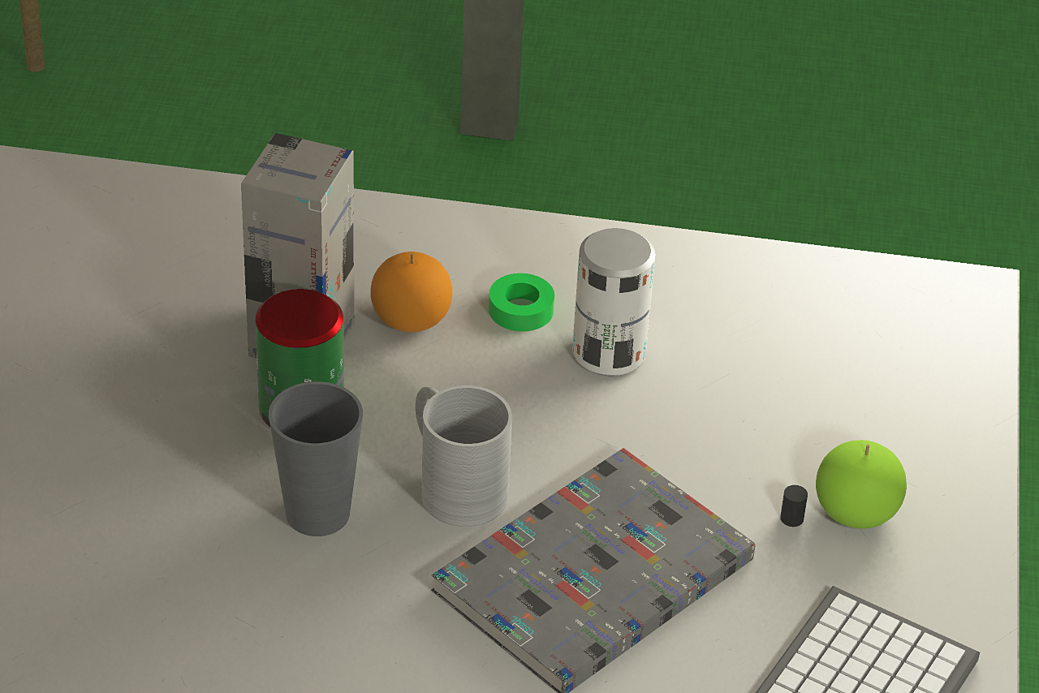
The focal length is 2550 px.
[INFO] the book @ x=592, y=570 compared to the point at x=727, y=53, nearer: The book @ x=592, y=570
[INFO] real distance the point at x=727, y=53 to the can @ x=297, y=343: 2.06 m
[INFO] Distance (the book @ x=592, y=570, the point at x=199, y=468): 0.35 m
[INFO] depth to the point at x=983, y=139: 3.91 m
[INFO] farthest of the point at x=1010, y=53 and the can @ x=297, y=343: The point at x=1010, y=53
